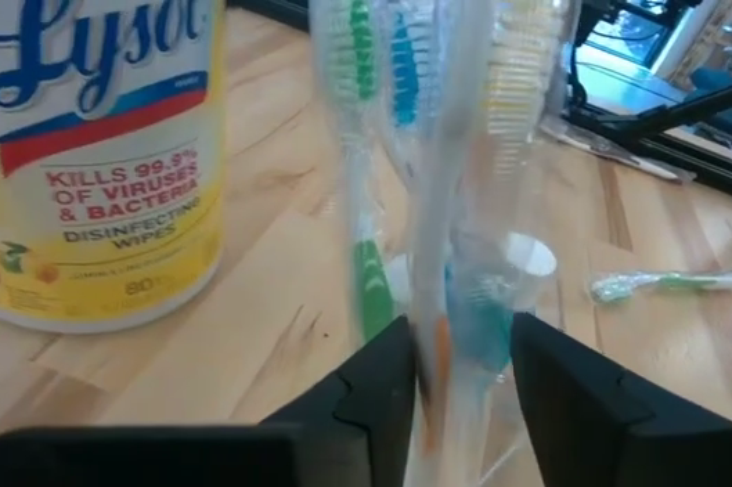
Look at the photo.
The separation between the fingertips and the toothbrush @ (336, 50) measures 7.2 cm.
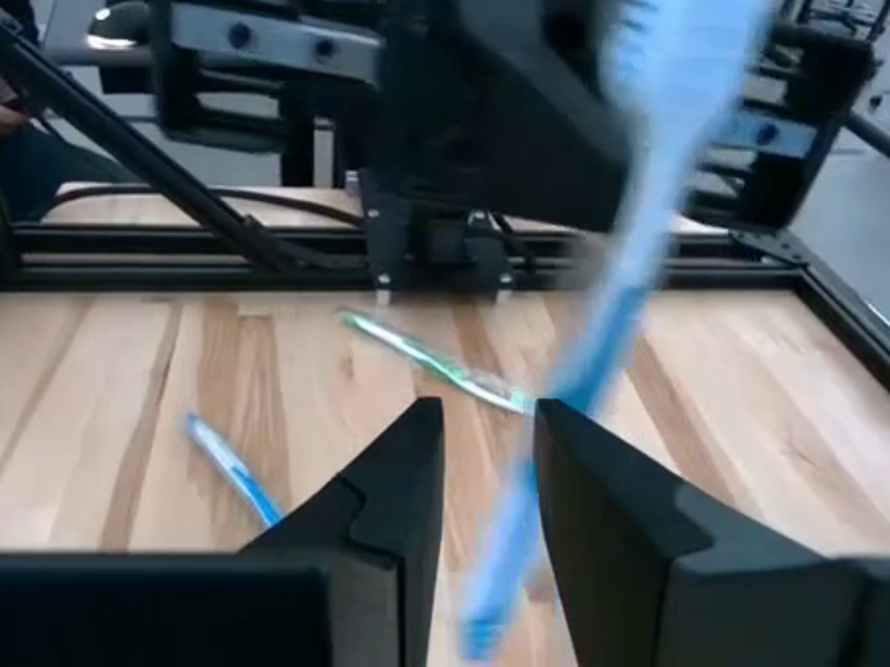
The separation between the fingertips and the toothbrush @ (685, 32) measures 6.6 cm.
